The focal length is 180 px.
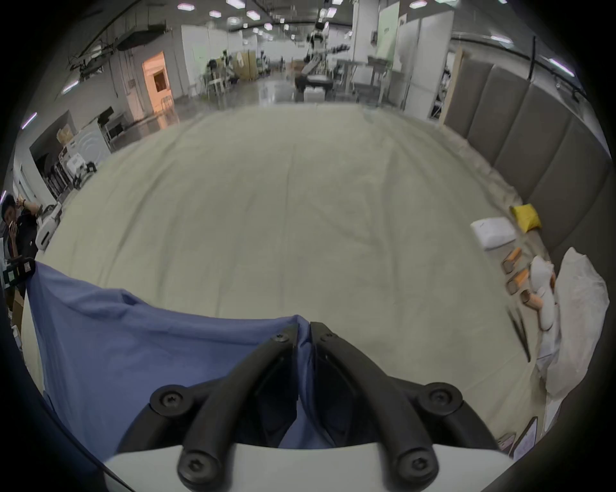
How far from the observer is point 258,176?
236 millimetres

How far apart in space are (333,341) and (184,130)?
65.2cm

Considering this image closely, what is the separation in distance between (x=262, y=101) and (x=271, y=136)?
3.211 metres

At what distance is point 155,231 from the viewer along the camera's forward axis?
18.2 centimetres

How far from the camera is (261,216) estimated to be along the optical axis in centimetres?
19.4

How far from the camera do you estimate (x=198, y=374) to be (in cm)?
10.7

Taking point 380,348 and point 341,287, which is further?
point 341,287

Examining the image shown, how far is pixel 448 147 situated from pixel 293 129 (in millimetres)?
400

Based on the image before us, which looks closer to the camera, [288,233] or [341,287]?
[341,287]

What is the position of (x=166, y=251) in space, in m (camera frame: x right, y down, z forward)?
(-0.162, 0.005, 0.167)

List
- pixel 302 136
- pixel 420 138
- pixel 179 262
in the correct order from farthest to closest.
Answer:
pixel 420 138 > pixel 302 136 > pixel 179 262

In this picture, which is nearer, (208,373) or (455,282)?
(208,373)

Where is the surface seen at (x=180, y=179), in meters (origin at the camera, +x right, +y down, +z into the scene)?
(-0.214, -0.112, 0.243)

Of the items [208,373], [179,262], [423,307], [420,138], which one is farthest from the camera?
[420,138]

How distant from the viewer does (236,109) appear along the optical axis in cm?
47.2

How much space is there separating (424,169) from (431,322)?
0.258 meters

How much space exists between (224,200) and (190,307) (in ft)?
0.444

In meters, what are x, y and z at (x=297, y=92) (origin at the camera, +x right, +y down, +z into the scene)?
(-0.199, -2.911, 2.634)

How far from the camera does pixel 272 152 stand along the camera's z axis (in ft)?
0.901

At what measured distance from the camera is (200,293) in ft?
0.473

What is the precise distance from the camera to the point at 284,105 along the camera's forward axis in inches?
18.50

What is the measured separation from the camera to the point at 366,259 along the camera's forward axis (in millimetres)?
166

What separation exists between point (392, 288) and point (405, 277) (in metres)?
0.020
